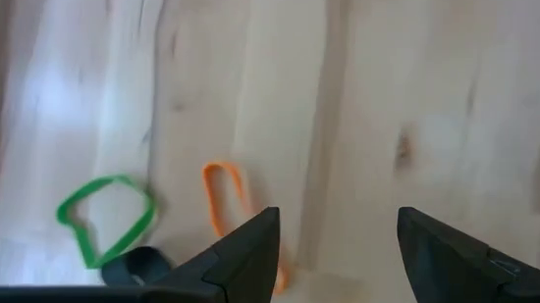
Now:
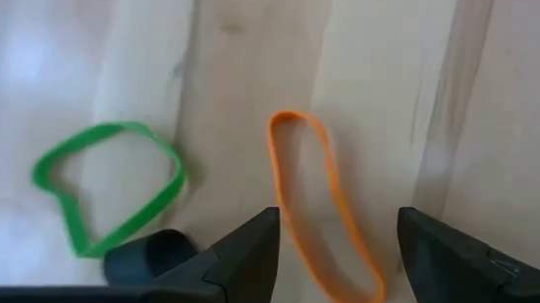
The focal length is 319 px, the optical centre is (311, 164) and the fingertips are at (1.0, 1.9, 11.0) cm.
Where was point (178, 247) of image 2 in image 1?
[152, 258]
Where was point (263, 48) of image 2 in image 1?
[198, 120]
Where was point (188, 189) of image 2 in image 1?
[157, 219]
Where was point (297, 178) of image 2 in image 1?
[225, 209]
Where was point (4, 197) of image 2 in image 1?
[38, 230]
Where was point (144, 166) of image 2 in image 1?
[128, 204]
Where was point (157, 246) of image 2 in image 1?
[135, 258]
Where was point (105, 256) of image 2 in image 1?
[102, 266]
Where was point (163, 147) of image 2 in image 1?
[138, 191]
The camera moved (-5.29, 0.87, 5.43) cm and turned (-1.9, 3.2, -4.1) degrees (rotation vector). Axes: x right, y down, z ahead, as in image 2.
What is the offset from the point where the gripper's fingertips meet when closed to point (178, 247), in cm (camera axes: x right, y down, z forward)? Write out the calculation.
Match in image 1: (152, 258)
Lens distortion: small
Without the rotation = (152, 258) rotated by (1.9, -3.2, 4.1) degrees = (124, 237)
Shift in x = 124 - 178 = -54 px
Pixels from centre = 124 - 311 = -187 px
Depth = (focal length × move right - pixels from centre × move ahead) / shift = (319 × (-5.29) - (-187) × 5.43) / (-54) = (-1687.51 - (-1015.41)) / (-54) = -672.1 / (-54) = 12.4 cm
Right of the camera = (x - centre x) × depth / focal length = (178 - 311) × 12.4 / 319 = -5.2 cm
Down from the camera = (y - centre y) × depth / focal length = (247 - 164) × 12.4 / 319 = 3.2 cm
From the fingertips = (right, down, depth) - fingertips = (-5.2, 3.2, 12.4) - (1.0, 1.9, 11.0) = (-6.2, 1.3, 1.4) cm
Is that point where the fingertips would close? no
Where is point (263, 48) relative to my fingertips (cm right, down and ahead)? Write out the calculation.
Match in image 1: (198, 120)
Lens distortion: small
Without the rotation = (198, 120) rotated by (1.9, -3.2, 4.1) degrees = (181, 99)
Shift in x = 181 - 263 = -82 px
Pixels from centre = 181 - 311 = -130 px
Depth = (focal length × move right - pixels from centre × move ahead) / shift = (319 × (-5.29) - (-130) × 5.43) / (-82) = (-1687.51 - (-705.9)) / (-82) = -981.61 / (-82) = 12.0 cm
Right of the camera = (x - centre x) × depth / focal length = (263 - 311) × 12.0 / 319 = -1.8 cm
Down from the camera = (y - centre y) × depth / focal length = (48 - 164) × 12.0 / 319 = -4.4 cm
From the fingertips = (right, down, depth) - fingertips = (-1.8, -4.4, 12.0) - (1.0, 1.9, 11.0) = (-2.8, -6.3, 1.0) cm
Is that point where the fingertips would close? no
